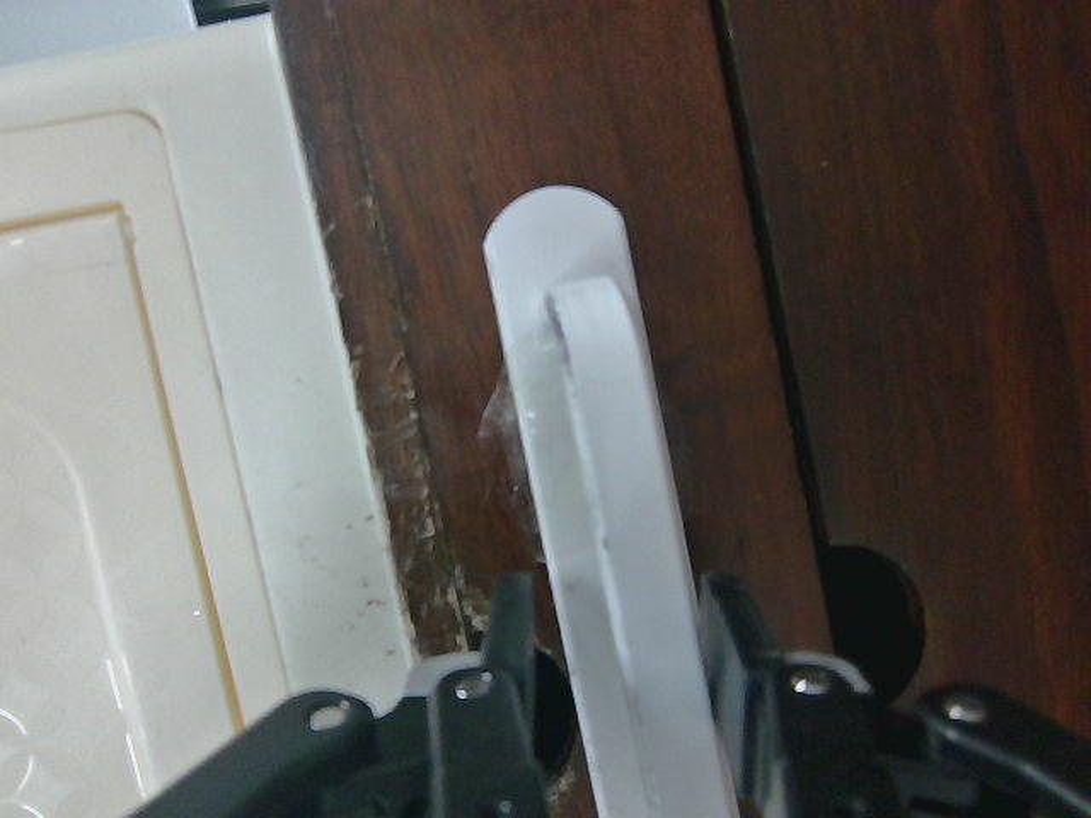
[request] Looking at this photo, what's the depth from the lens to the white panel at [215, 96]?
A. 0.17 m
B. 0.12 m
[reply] A
